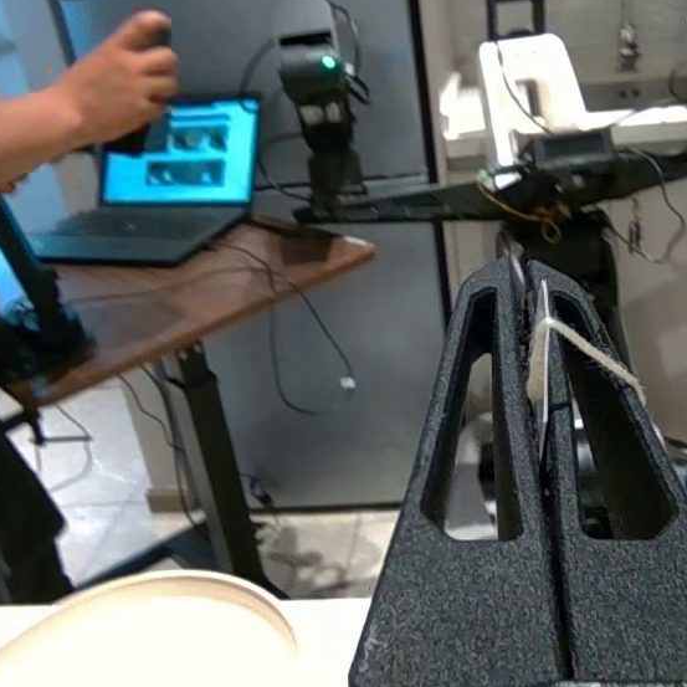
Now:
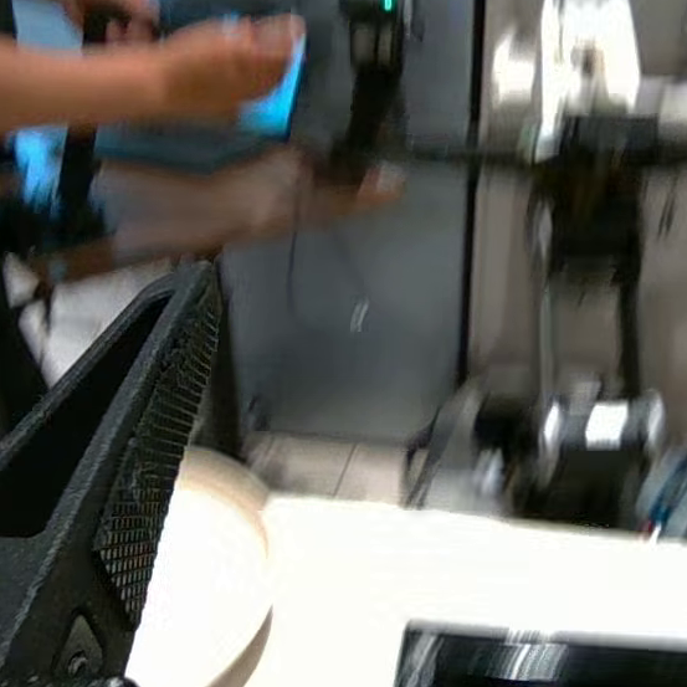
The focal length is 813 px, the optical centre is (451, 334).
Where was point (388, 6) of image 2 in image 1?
[330, 80]
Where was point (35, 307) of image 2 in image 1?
[24, 432]
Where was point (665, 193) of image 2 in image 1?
[628, 209]
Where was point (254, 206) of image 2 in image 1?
[228, 293]
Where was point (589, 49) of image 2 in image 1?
[531, 85]
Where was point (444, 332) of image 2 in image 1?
[433, 383]
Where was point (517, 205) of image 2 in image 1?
[485, 248]
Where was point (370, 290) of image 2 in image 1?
[354, 353]
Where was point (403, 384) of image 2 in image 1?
[400, 441]
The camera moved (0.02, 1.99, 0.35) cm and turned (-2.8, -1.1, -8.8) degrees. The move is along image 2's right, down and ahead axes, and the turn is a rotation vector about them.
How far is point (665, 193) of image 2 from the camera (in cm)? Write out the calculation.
In image 1: (628, 209)
Lens distortion: small
With the camera's turn undone = (628, 209) rotated by (2.8, 1.1, 8.8) degrees = (666, 198)
Parallax in y = 198 - 193 = 5 px, too small to triangulate
Estimated depth ≈ 135.7 cm
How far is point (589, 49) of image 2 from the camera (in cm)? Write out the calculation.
In image 1: (531, 85)
Lens distortion: small
With the camera's turn undone = (531, 85) rotated by (2.8, 1.1, 8.8) degrees = (589, 57)
Parallax in y = 57 - 49 = 8 px, too small to triangulate
Estimated depth ≈ 130.0 cm
